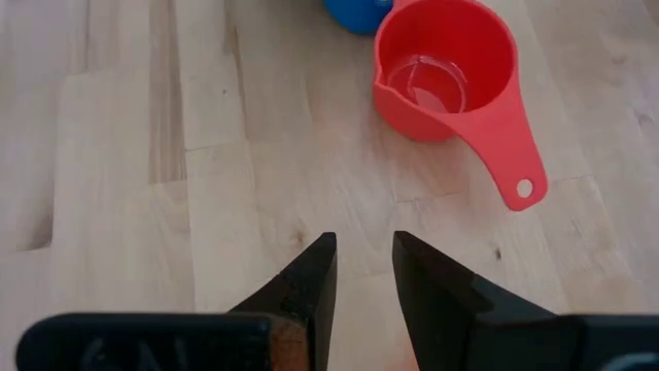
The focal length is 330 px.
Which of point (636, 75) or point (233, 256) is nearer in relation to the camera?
point (233, 256)

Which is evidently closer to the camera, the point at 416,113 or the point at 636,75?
the point at 416,113

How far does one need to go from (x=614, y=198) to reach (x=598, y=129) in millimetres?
51

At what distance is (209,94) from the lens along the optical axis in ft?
0.82

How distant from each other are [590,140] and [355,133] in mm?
167

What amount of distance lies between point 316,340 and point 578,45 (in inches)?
12.00

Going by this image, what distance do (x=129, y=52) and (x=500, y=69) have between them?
27.1 centimetres

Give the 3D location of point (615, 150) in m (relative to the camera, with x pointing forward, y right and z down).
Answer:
(0.232, 0.198, -0.025)

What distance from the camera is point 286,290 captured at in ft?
0.22

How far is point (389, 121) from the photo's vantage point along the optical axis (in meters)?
0.23

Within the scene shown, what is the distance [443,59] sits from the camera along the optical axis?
242 mm

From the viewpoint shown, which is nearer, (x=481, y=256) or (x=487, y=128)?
(x=487, y=128)

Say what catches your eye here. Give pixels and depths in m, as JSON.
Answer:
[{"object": "red cup", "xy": [443, 72], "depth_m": 0.243}]

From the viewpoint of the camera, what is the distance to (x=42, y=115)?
0.811ft

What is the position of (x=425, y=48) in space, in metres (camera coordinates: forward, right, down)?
(0.243, 0.068, -0.100)

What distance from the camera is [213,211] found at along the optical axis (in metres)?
0.23

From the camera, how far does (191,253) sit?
219 millimetres

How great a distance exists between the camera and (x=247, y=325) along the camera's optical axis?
0.04 m
